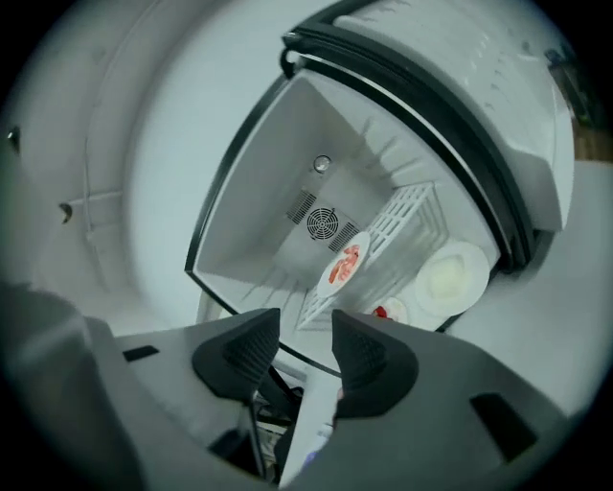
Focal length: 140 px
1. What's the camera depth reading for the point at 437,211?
Approx. 21.7 cm.
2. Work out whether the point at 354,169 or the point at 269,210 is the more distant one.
The point at 269,210.
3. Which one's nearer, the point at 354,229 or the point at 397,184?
The point at 397,184.
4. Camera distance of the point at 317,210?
Approx. 37.1 cm.
